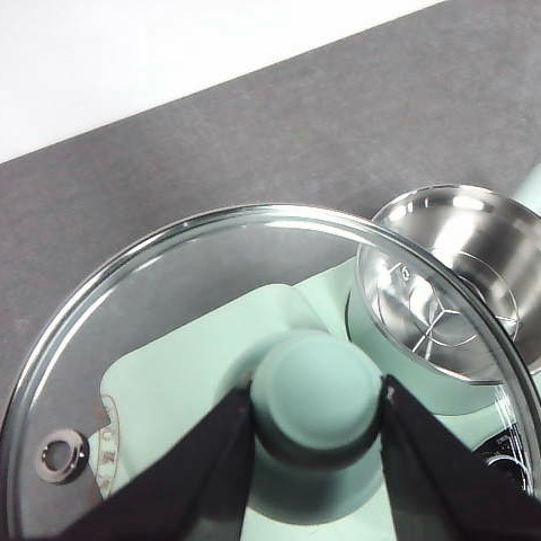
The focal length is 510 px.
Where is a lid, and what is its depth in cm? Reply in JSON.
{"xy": [154, 380], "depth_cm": 27.6}
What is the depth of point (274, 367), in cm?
11.0
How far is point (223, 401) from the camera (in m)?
0.107
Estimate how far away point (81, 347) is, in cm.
15.4
